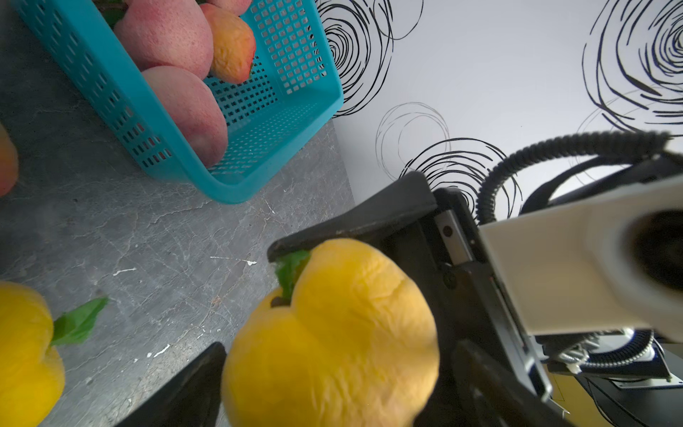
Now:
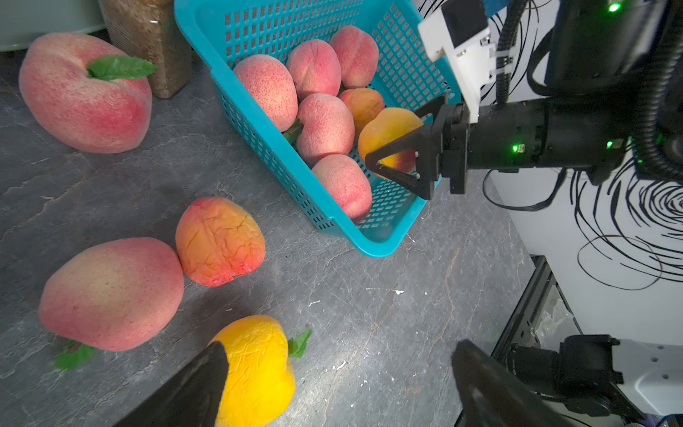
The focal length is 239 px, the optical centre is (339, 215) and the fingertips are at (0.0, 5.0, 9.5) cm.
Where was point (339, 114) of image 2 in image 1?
[191, 16]
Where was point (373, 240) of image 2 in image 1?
[223, 182]
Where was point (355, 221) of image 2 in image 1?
[200, 157]
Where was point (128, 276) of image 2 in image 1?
out of view
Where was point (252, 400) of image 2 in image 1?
out of view
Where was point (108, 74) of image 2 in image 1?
out of view
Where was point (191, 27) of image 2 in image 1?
out of view
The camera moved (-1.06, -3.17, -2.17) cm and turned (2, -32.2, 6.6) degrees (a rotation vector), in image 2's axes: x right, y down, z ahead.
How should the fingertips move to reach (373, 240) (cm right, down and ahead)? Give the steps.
Same point in image 1: (223, 182)
Lens distortion: small, but non-square pixels can throw off triangulation
Estimated depth ~ 23.3 cm
Right of the camera ~ 3.4 cm
Down from the camera ~ 2.2 cm
Offset = (right, down, depth) - fingertips = (3.4, 2.2, 23.3) - (0.0, 5.0, 9.5) = (3.4, -2.8, 13.8) cm
Between the fingers? no
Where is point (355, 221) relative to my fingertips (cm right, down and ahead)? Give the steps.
Same point in image 1: (200, 157)
Lens distortion: small, but non-square pixels can throw off triangulation
Estimated depth ~ 26.8 cm
Right of the camera = (x - centre x) * depth / focal length = (355 - 339) * 26.8 / 239 = 1.8 cm
Down from the camera = (y - centre y) * depth / focal length = (221 - 215) * 26.8 / 239 = 0.7 cm
Offset = (right, down, depth) - fingertips = (1.8, 0.7, 26.8) - (0.0, 5.0, 9.5) = (1.8, -4.3, 17.3) cm
Between the fingers? no
